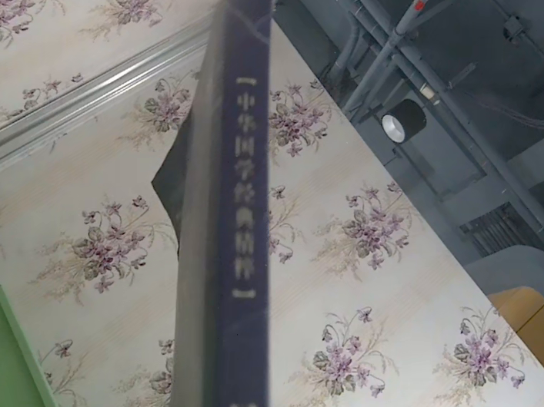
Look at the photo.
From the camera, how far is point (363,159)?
roughly 0.891 m
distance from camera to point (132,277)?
roughly 0.765 m
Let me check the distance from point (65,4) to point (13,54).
roughly 0.094 m
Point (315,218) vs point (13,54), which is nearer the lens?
point (13,54)
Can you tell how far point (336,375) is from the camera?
roughly 0.790 m
